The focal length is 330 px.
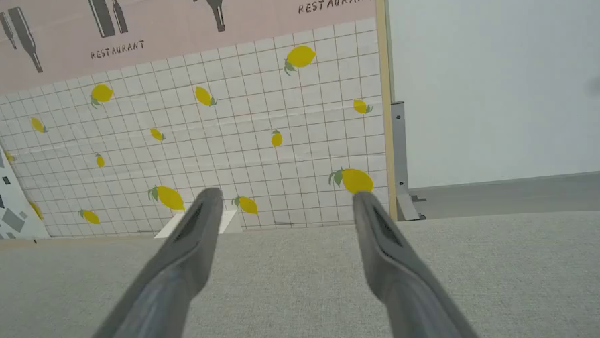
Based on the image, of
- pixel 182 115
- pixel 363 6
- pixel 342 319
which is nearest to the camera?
pixel 342 319

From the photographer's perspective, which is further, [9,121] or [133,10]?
[9,121]

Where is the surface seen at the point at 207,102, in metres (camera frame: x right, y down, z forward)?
(-0.253, -0.184, 0.896)

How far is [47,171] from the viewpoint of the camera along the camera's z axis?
1.062m

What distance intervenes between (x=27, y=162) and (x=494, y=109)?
58.96 inches

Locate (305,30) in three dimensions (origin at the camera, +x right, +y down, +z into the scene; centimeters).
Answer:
(1.3, -33.4, 79.9)

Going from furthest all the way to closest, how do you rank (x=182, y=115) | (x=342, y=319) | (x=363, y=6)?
(x=182, y=115)
(x=363, y=6)
(x=342, y=319)

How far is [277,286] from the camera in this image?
342 millimetres

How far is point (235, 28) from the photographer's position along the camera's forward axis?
0.815m

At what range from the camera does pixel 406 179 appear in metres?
1.087

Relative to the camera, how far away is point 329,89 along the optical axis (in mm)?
841

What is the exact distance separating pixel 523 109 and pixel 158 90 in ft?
3.373

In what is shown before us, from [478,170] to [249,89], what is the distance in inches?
29.12

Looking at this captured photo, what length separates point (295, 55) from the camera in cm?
82.2

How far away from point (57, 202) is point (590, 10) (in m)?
1.702

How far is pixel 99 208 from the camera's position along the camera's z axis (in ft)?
3.605

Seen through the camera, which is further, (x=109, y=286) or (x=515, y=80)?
(x=515, y=80)

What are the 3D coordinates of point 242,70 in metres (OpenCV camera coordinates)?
(-0.149, -0.257, 0.852)

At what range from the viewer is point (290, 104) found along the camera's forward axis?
2.845 feet

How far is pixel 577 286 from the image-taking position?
0.971 feet

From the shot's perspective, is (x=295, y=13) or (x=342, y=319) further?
(x=295, y=13)

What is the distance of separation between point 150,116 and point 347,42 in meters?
0.582

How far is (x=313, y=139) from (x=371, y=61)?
241 mm
